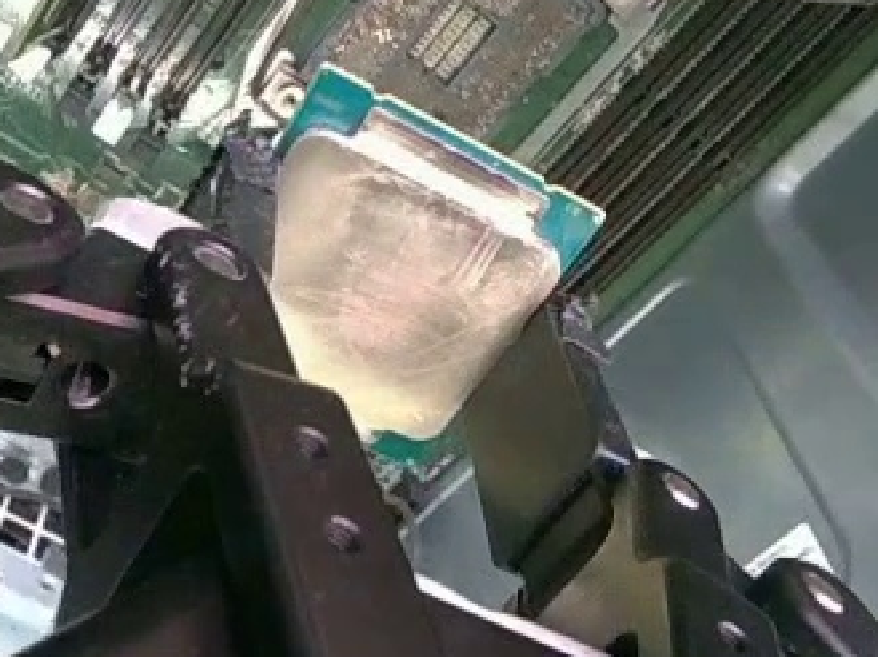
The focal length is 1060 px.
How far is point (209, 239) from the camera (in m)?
0.118
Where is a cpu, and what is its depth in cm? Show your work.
Position in the image: (409, 279)
Opposite edges: (275, 195), (513, 338)
Apparent size = √((513 − 275)² + (338 − 195)²) = 278 px
Actual size ≈ 4.0 cm
Distance = focal length × actual size / apparent size = 1060 × 4.0 / 278 = 15.3 cm
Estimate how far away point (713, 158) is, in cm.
27.5
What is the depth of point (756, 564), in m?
0.221
